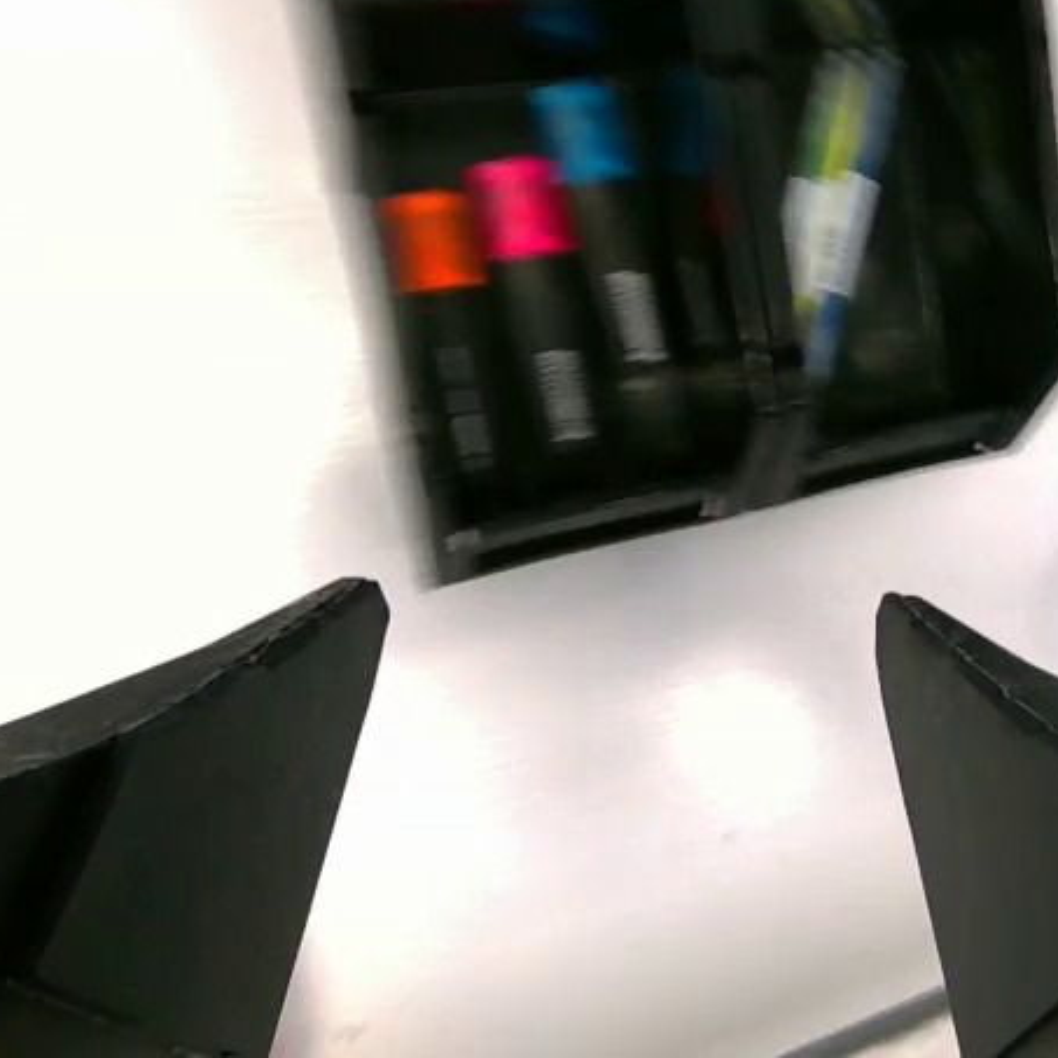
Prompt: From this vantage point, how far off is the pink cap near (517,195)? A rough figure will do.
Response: It's roughly 13 inches from the lens.

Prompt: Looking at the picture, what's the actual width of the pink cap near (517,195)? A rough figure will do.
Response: Close to 1 inch.

